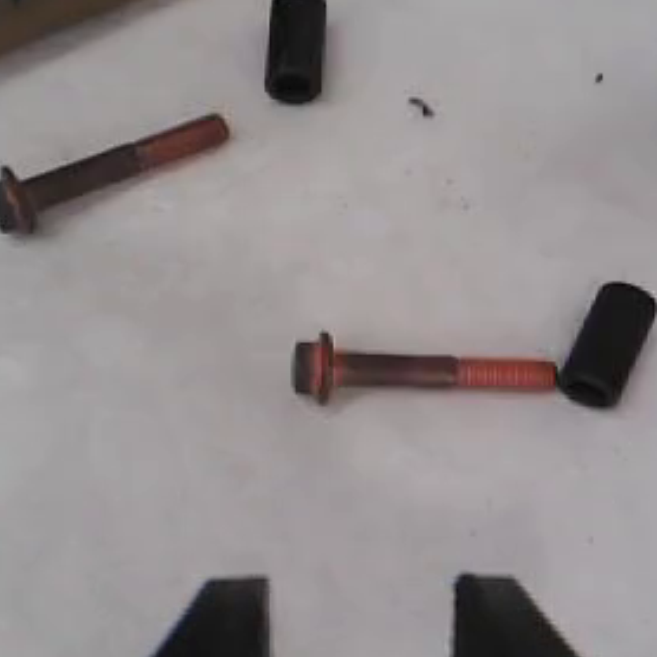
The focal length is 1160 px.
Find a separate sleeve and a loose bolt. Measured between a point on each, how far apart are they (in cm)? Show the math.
Separate sleeve: at (294, 46), depth ≈ 35.0 cm
Loose bolt: at (431, 369), depth ≈ 31.6 cm
Gap across the image ≈ 10.4 cm
Depth gap = 35.0 - 31.6 = 3.4 cm
Distance = √(gap across the image² + depth gap²) = √(10.4² + 3.4²) = 10.9 cm
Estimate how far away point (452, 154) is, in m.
0.35
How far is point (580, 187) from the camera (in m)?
0.35
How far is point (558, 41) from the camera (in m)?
0.37
